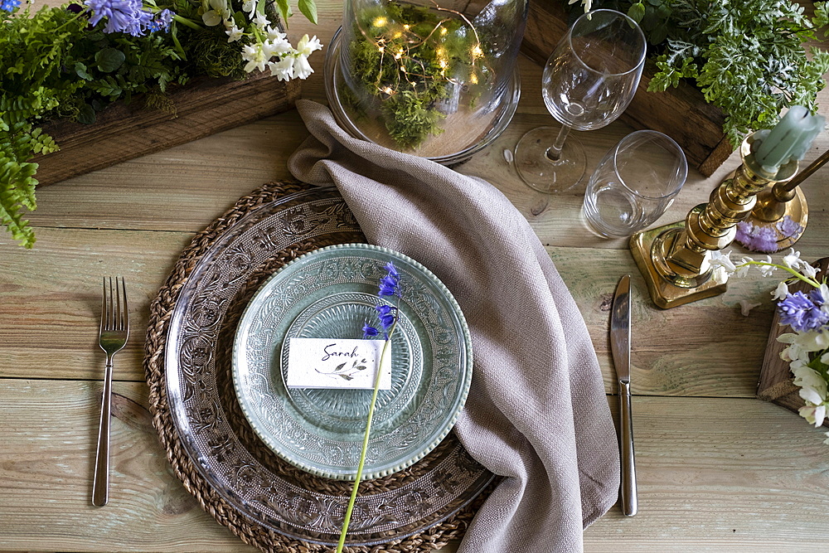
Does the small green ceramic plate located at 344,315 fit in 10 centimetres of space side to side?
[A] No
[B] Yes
A

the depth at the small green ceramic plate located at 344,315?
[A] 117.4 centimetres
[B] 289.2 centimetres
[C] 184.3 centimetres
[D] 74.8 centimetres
D

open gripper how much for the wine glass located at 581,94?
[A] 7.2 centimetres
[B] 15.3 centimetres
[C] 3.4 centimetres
A

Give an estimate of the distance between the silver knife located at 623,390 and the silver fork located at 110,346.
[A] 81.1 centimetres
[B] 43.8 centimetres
B

